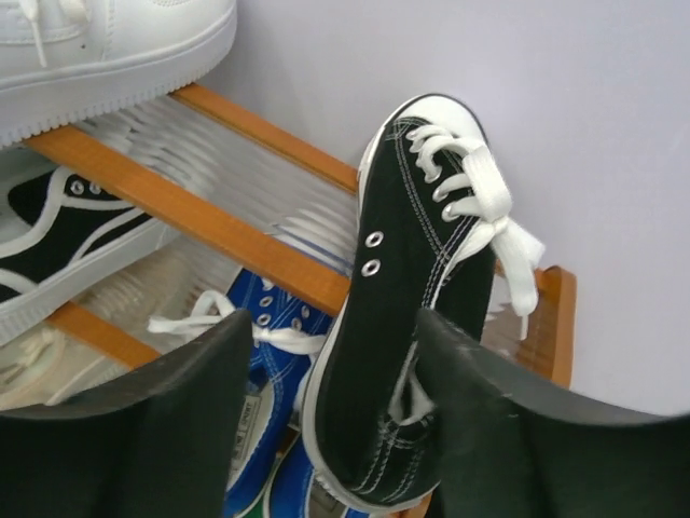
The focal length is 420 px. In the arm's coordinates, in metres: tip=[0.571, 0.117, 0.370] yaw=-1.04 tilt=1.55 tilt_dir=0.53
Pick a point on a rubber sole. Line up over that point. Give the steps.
Rubber sole: at (44, 105)
Where the gripper would land: (312, 356)
Gap right in the image ≈ -0.145 m
Gap up in the image ≈ 0.116 m
Image right, in the arm's axes = (cos(yaw), sin(yaw)) = (cos(-1.04), sin(-1.04)) = (0.506, -0.862)
Image up, in the arm's axes = (-sin(yaw), cos(yaw)) = (0.862, 0.506)
Move = gap right × image right + gap up × image up = -0.145 × (0.506, -0.862) + 0.116 × (0.862, 0.506) = (0.027, 0.184) m
Target = tip + move = (0.571, 0.117) + (0.027, 0.184) = (0.598, 0.301) m
Distance to move = √(0.027² + 0.184²) = 0.186 m
Lined up before the move (within 0.02 m)? 0.186 ≥ 0.02, so no
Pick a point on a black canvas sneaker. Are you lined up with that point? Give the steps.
Black canvas sneaker: at (437, 226)
Where the gripper would land: (312, 356)
Gap right in the image ≈ 0.038 m
Gap up in the image ≈ 0.043 m
Image right, in the arm's axes = (cos(yaw), sin(yaw)) = (cos(-1.04), sin(-1.04)) = (0.506, -0.862)
Image up, in the arm's axes = (-sin(yaw), cos(yaw)) = (0.862, 0.506)
Move = gap right × image right + gap up × image up = 0.038 × (0.506, -0.862) + 0.043 × (0.862, 0.506) = (0.056, -0.011) m
Target = tip + move = (0.571, 0.117) + (0.056, -0.011) = (0.627, 0.106) m
Distance to move = √(0.056² + (-0.011)²) = 0.057 m
Lined up (within 0.02 m)? 0.057 ≥ 0.02, so no
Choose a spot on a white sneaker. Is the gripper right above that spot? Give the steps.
White sneaker: at (80, 59)
Where the gripper would land: (312, 356)
Gap right in the image ≈ -0.131 m
Gap up in the image ≈ 0.132 m
Image right, in the arm's axes = (cos(yaw), sin(yaw)) = (cos(-1.04), sin(-1.04)) = (0.506, -0.862)
Image up, in the arm's axes = (-sin(yaw), cos(yaw)) = (0.862, 0.506)
Move = gap right × image right + gap up × image up = -0.131 × (0.506, -0.862) + 0.132 × (0.862, 0.506) = (0.047, 0.180) m
Target = tip + move = (0.571, 0.117) + (0.047, 0.180) = (0.618, 0.297) m
Distance to move = √(0.047² + 0.180²) = 0.186 m
Lined up (within 0.02 m)? 0.186 ≥ 0.02, so no
